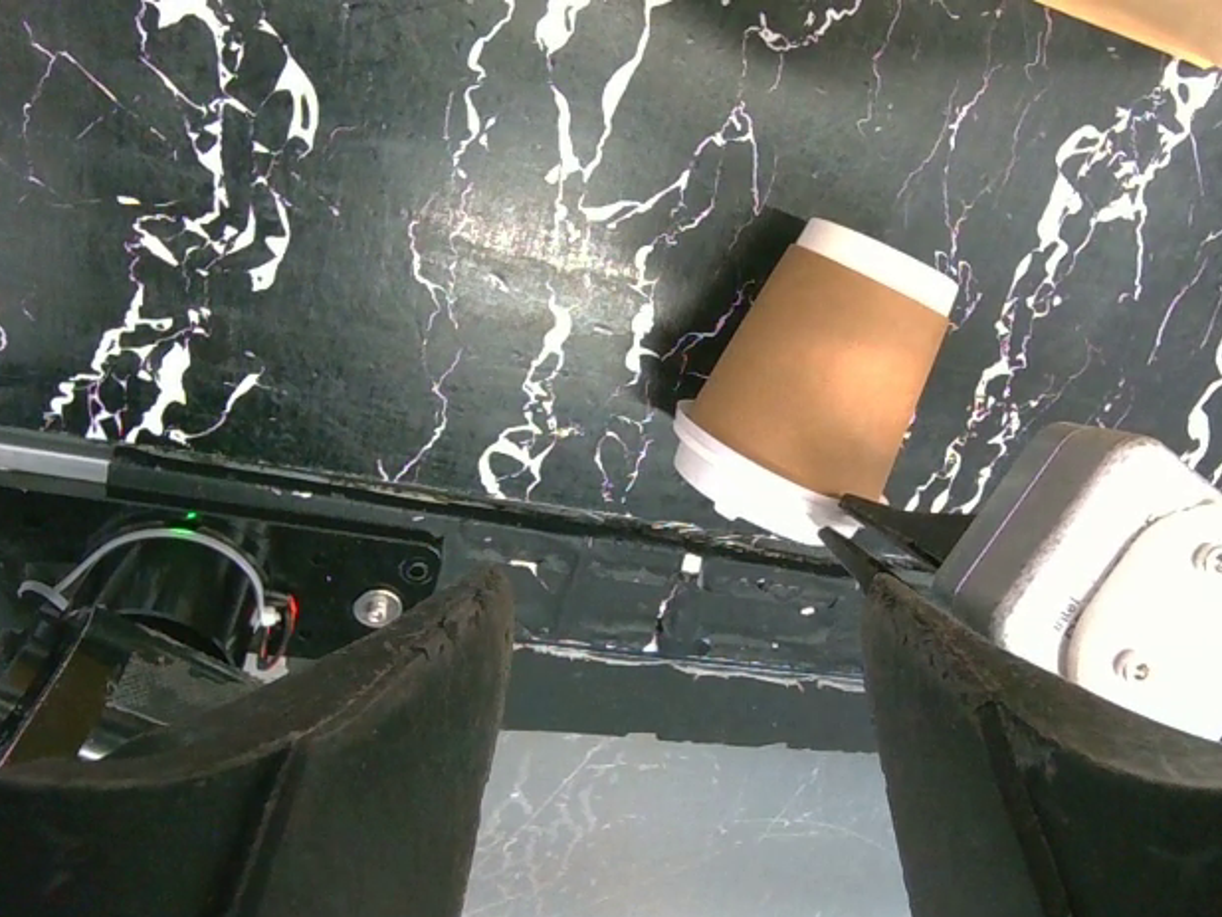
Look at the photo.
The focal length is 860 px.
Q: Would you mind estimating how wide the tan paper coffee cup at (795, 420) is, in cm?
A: 7.2 cm
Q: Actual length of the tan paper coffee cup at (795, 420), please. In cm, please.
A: 10.7 cm
